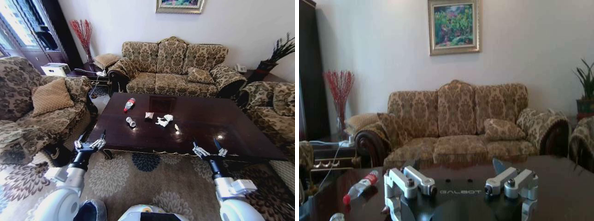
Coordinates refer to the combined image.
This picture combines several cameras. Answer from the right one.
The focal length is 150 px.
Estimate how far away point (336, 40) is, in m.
2.402
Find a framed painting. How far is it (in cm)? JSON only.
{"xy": [454, 27], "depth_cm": 233.5}
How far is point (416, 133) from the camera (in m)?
2.094
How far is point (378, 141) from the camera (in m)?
1.602
